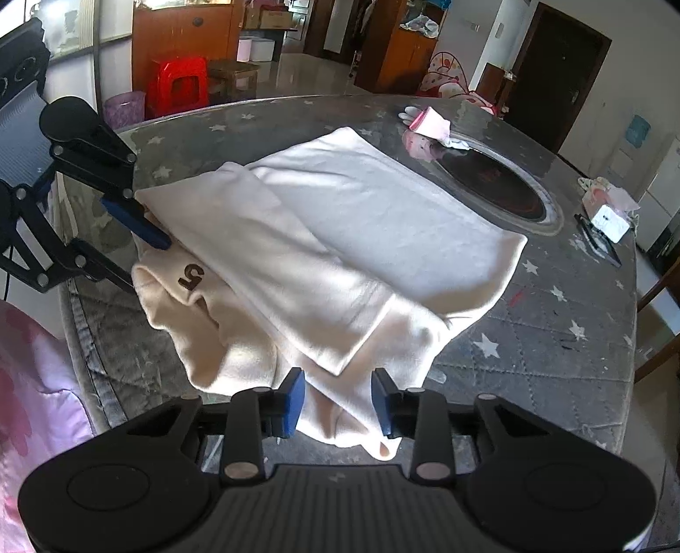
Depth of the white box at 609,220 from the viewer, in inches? 19.2 in.
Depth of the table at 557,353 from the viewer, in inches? 10.1 in.
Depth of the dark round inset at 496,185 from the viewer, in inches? 19.1 in.
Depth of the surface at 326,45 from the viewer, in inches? 152.7 in.
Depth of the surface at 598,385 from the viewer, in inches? 9.5 in.
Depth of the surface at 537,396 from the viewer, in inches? 8.6 in.
